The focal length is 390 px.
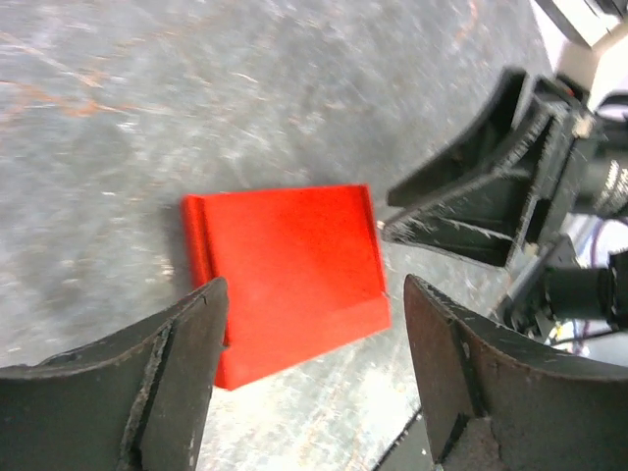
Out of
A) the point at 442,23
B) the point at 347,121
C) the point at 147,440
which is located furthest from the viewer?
the point at 442,23

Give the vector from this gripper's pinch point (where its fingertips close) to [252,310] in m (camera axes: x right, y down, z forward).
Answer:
(-0.034, 0.021, 0.060)

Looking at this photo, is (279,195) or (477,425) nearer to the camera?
(477,425)

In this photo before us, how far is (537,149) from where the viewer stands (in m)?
0.195

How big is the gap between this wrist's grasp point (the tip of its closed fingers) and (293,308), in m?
0.079

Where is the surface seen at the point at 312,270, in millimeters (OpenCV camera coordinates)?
(-5, 21, 236)

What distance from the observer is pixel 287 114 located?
27.2 centimetres

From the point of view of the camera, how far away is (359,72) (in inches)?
12.65

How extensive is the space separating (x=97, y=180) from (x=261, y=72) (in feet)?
0.427

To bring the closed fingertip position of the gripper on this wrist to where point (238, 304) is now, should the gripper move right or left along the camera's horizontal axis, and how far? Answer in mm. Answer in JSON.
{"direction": "left", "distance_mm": 41}

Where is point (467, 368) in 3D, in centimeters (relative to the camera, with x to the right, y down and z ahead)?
(3.3, 3.0, 8.6)

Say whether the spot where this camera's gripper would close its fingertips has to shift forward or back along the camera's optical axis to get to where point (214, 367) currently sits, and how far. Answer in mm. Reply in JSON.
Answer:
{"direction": "back", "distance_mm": 19}

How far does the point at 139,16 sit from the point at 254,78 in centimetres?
7.5

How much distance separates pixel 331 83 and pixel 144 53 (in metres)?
0.138

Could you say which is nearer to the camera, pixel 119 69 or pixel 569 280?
pixel 119 69

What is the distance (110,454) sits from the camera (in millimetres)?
69

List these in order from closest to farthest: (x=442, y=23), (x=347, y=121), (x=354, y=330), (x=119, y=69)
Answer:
(x=119, y=69)
(x=354, y=330)
(x=347, y=121)
(x=442, y=23)

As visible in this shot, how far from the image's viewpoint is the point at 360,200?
265 millimetres

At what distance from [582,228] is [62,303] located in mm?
647

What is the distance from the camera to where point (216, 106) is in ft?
0.787

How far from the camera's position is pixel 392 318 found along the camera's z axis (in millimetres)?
312

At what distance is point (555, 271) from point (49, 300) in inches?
19.22

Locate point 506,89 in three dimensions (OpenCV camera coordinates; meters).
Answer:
(0.117, -0.092, 0.239)

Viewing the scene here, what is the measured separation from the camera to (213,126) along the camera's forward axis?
23.7cm

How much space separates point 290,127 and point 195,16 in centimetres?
9.0

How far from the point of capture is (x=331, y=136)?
0.965 ft

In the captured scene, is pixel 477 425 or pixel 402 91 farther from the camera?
pixel 402 91
